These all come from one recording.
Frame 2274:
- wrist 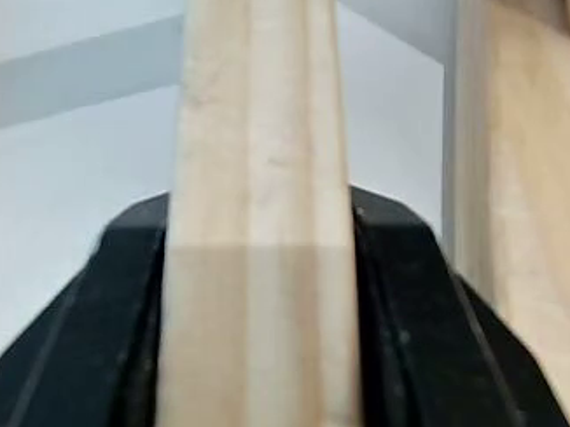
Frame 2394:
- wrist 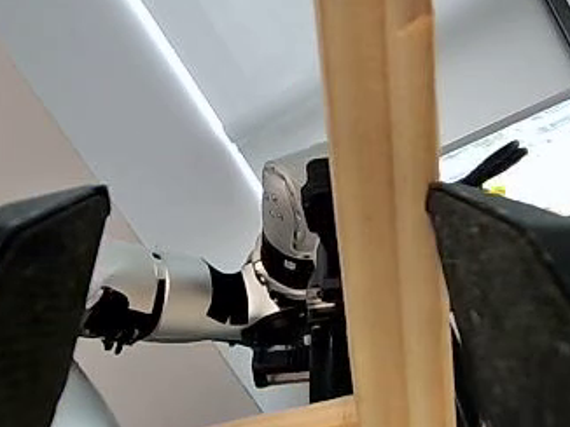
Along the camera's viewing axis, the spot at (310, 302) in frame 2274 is 6.6 centimetres out.
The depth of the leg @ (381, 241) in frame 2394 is 10.7 centimetres.
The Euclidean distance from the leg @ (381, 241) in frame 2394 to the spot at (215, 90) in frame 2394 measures 156.7 centimetres.
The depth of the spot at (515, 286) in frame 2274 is 8.1 centimetres.
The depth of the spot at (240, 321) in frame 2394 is 43.8 centimetres.
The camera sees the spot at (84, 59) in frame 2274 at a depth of 15.7 centimetres.
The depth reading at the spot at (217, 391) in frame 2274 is 6.2 centimetres.
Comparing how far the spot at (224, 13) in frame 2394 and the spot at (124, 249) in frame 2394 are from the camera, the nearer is the spot at (124, 249) in frame 2394.
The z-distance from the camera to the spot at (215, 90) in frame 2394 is 160.7 centimetres.
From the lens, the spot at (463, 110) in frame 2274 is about 10.7 centimetres away.
